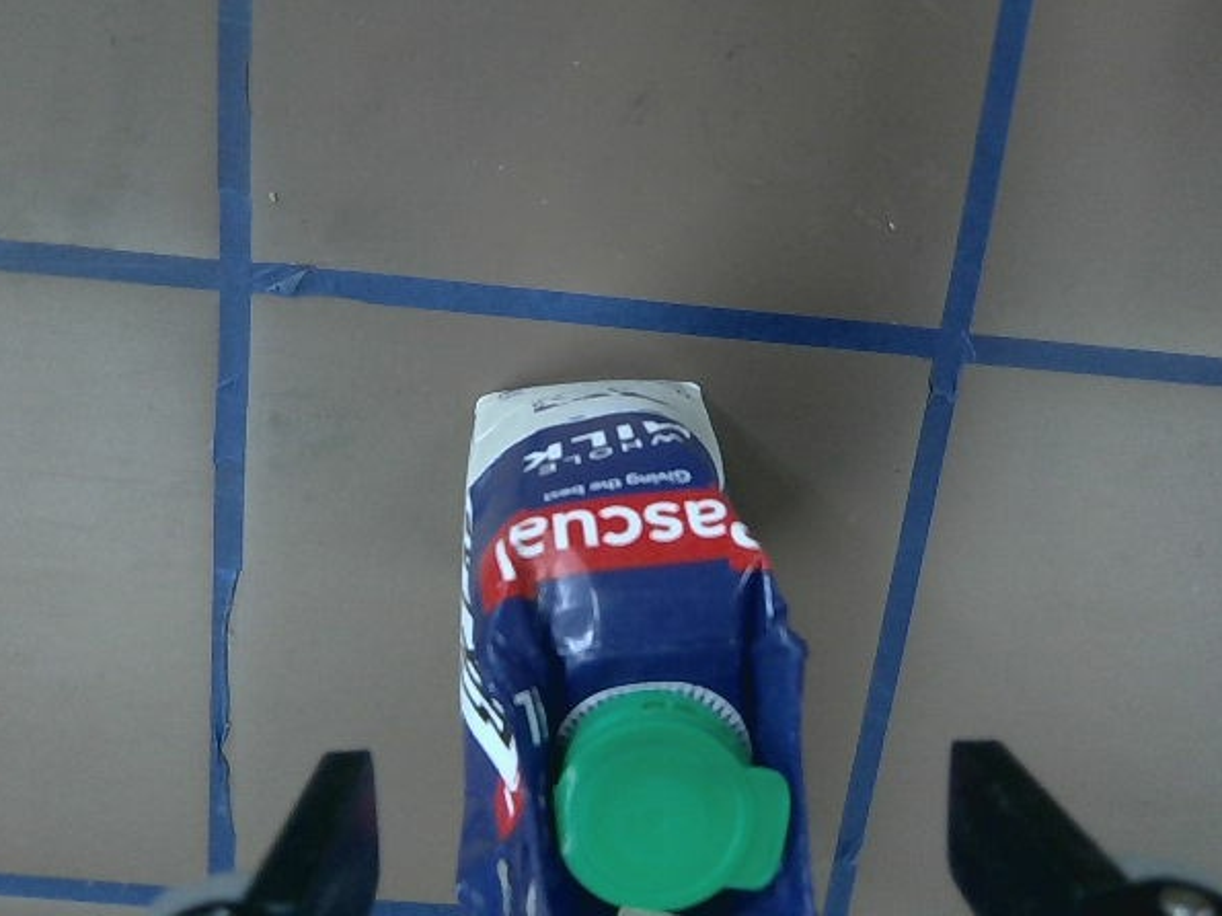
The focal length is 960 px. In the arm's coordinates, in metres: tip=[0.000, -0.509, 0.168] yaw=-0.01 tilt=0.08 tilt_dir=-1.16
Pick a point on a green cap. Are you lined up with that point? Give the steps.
Green cap: at (666, 810)
Spot straight below the gripper: (655, 766)
Error right in the picture ~ -0.001 m
Error up in the picture ~ 0.004 m
Picture right, in the arm's axes = (cos(yaw), sin(yaw)) = (cos(-0.01), sin(-0.01)) = (1.000, -0.010)
Picture up, in the arm's axes = (-sin(yaw), cos(yaw)) = (0.010, 1.000)
Move = error right * picture right + error up * picture up = -0.001 * (1.000, -0.010) + 0.004 * (0.010, 1.000) = (-0.001, 0.004) m
New position = tip + move = (0.000, -0.509) + (-0.001, 0.004) = (-0.001, -0.505) m
Length of the move = sqrt((-0.001)**2 + 0.004**2) = 0.004 m
Lined up (within 0.02 m)? 0.004 < 0.02, so yes
